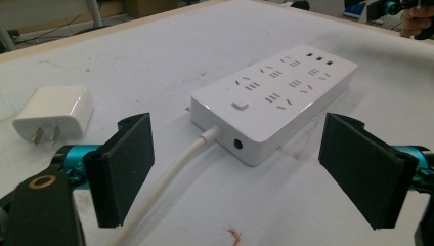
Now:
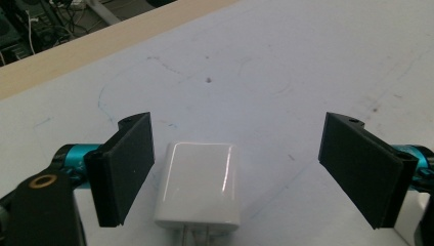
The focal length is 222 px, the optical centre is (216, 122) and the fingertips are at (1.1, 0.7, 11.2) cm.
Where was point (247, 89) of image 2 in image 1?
[115, 72]
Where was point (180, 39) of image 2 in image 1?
[71, 51]
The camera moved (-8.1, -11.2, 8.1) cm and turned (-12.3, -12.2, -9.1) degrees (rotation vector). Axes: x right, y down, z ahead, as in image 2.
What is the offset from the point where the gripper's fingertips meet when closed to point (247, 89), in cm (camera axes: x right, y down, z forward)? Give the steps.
In image 1: (115, 72)
Lens distortion: small
Without the rotation = (115, 72) rotated by (12.3, 12.2, 9.1) degrees = (175, 12)
Shift in y = 12 - 89 = -77 px
Pixels from centre = 12 - 122 = -110 px
Depth = (focal length × move down - pixels from centre × move ahead) / shift = (222 × (-11.2) - (-110) × 8.1) / (-77) = (-2486.4 - (-891)) / (-77) = -1595.4 / (-77) = 20.7 cm
Right of the camera = (x - centre x) × depth / focal length = (247 - 216) × 20.7 / 222 = 2.9 cm
Down from the camera = (y - centre y) × depth / focal length = (89 - 122) × 20.7 / 222 = -3.1 cm
From the fingertips = (right, down, depth) - fingertips = (2.9, -3.1, 20.7) - (1.1, 0.7, 11.2) = (1.8, -3.8, 9.5) cm
If I closed now, would that point be between the fingertips? no
